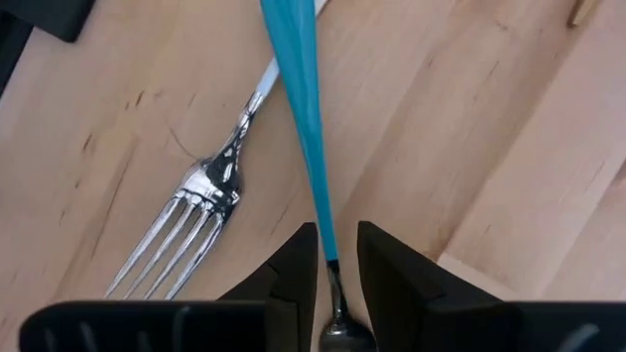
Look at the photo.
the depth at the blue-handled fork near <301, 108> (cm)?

11.4

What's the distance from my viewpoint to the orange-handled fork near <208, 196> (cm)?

12.2

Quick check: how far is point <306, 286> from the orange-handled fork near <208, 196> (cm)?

6.6

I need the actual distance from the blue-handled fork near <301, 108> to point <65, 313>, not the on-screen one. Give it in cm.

9.2

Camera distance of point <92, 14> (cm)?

12.1

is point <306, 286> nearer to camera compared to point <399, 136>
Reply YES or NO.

YES

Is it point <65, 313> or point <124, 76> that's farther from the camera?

point <124, 76>

